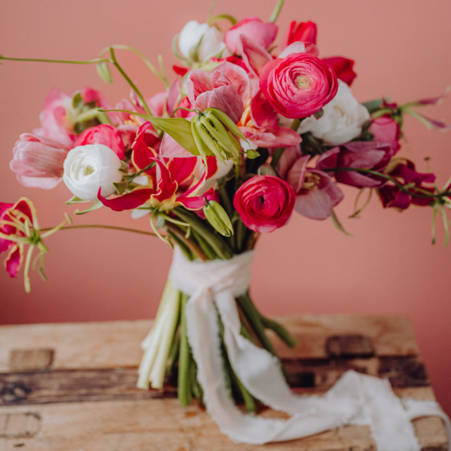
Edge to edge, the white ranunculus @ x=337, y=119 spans 4.8 cm.
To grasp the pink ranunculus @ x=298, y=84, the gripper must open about 5.7 cm.
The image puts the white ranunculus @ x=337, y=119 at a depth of 61.6 cm.
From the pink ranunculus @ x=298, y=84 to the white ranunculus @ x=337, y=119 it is 9.1 cm.
